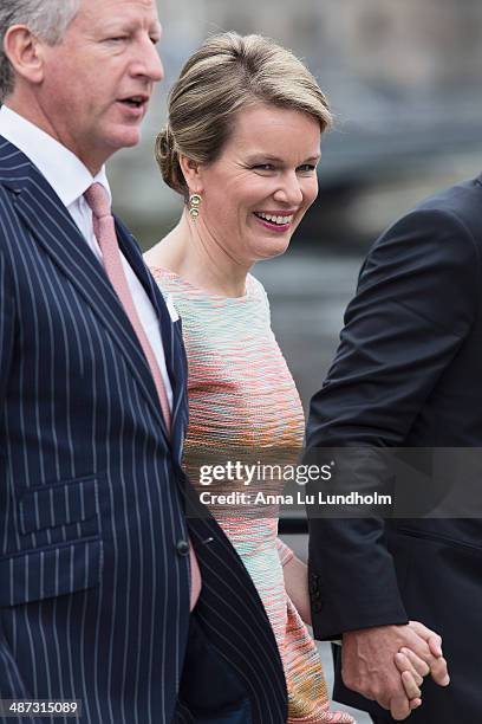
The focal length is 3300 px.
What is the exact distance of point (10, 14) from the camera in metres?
4.35

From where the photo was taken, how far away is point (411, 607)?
5.24 metres

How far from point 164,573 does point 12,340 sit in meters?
0.50

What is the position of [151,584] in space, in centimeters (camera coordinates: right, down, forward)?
(-12, 30, 440)

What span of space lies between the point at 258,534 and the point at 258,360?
294 millimetres

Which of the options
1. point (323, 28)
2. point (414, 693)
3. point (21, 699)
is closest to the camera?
point (21, 699)

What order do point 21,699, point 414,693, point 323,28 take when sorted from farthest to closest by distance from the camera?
point 323,28, point 414,693, point 21,699

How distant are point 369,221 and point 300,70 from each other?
21.5 m

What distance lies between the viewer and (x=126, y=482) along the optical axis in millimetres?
4312

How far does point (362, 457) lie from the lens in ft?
16.9

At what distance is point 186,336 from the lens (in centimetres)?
548

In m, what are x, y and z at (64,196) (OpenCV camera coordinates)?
(-0.24, -0.22, 4.41)

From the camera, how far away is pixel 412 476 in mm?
5246

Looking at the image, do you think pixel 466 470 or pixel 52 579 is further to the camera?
pixel 466 470

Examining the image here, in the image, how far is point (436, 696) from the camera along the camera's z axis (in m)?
5.20

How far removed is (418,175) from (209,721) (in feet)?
73.9

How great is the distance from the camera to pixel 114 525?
4285mm

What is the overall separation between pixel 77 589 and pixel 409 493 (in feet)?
3.78

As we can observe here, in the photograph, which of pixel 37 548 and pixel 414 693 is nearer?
pixel 37 548

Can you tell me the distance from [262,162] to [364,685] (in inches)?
38.7

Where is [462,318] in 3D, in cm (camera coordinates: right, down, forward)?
(34, -7, 514)

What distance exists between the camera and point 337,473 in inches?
204

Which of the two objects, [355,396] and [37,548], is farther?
[355,396]
